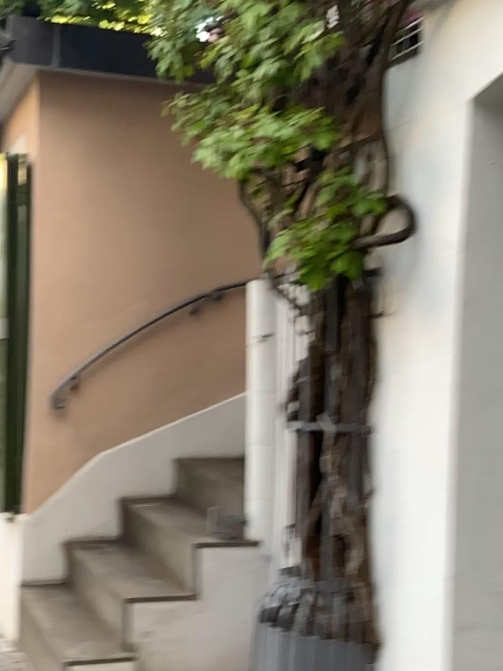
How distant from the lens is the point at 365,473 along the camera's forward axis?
10.6 ft

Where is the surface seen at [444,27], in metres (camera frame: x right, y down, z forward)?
(0.54, -0.87, 2.98)

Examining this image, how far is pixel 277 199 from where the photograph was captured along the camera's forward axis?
3.83 metres

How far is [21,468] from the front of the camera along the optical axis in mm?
4841

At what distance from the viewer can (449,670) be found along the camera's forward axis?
281 centimetres

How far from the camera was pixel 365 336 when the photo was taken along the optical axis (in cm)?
330

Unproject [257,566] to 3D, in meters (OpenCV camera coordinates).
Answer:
(0.02, 0.87, 3.94)

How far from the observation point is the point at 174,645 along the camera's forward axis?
3.77 meters

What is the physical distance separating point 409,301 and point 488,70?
27.5 inches

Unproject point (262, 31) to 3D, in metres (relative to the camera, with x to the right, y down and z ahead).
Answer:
(0.03, -0.95, 3.32)

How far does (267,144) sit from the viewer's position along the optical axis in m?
3.20

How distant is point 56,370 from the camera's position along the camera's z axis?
4.87 metres

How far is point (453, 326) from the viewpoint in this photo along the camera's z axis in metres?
2.83
